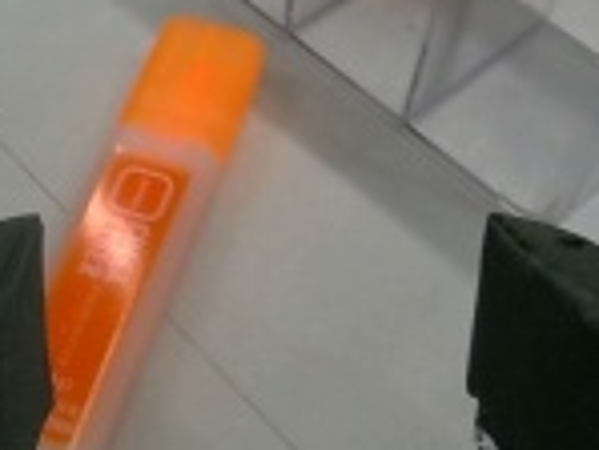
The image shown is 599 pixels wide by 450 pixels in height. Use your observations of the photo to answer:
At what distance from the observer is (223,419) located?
0.176 meters

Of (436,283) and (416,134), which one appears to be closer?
(436,283)

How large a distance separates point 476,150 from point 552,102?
0.102 feet

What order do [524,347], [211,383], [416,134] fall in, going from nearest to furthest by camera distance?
1. [524,347]
2. [211,383]
3. [416,134]

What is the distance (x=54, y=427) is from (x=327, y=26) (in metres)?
0.122

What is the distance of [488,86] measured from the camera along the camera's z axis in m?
0.195

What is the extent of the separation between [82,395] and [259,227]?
0.062 metres

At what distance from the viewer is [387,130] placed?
222 mm

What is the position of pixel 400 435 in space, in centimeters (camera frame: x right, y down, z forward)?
(1.9, 4.2, 17.9)

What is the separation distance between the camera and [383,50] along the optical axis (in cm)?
21.7

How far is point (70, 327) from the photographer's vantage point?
166 mm

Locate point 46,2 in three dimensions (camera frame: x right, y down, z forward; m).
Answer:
(-0.071, -0.062, 0.238)

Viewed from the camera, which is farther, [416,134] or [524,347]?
[416,134]

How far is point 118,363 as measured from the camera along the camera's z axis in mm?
166

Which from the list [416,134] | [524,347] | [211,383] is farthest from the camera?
[416,134]

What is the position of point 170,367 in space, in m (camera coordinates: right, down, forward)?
(-0.027, 0.030, 0.181)

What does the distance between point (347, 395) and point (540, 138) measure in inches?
2.72

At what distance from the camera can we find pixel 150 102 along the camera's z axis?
196 mm

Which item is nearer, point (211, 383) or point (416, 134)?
point (211, 383)

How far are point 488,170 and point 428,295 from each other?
3.8 cm

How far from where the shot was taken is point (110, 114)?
218 millimetres

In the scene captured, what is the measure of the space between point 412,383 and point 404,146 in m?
0.062

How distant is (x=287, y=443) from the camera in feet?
0.575
